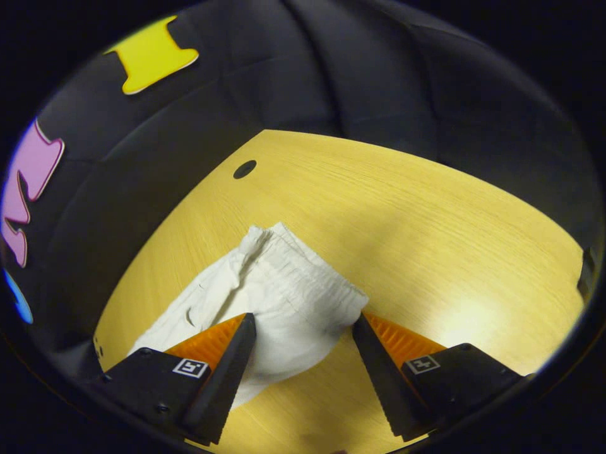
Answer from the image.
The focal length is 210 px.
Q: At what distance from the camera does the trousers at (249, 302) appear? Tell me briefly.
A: 161 millimeters from the camera.
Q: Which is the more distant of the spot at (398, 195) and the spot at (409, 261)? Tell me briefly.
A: The spot at (398, 195) sits farther back.
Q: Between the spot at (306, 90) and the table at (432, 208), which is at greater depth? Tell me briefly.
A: That would be the spot at (306, 90).
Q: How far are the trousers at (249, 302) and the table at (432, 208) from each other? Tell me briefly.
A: ~189 millimeters
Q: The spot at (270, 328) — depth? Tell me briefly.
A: Maybe 138 millimeters.
